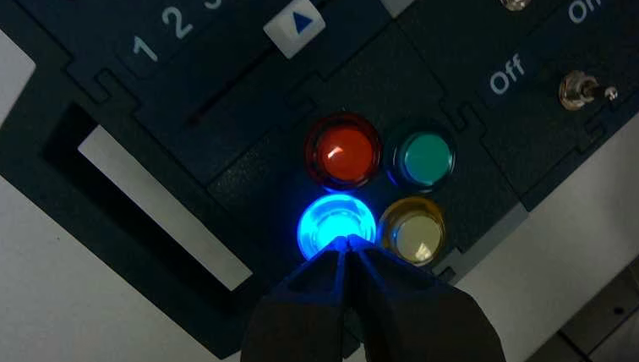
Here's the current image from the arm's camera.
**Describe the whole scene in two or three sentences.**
A dark gripper reaches from the bottom of the picture toward a black control panel that sits at an angle on a pale surface. The panel has a cluster of four round coloured buttons, one of them glowing blue, along with a slider marked with numbers and a metal toggle switch labelled On and Off.

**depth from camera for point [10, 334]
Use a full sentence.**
The camera depth at point [10, 334] is 0.201 meters.

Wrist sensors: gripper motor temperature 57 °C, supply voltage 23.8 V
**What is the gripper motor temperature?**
57 °C

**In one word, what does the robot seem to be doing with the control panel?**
Pressing

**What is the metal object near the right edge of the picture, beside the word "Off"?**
A toggle switch

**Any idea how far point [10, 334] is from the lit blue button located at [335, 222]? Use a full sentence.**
A straight line from point [10, 334] to the lit blue button located at [335, 222] would be 0.199 meters long.

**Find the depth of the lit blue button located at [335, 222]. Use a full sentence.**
The lit blue button located at [335, 222] is at a depth of 0.142 meters.

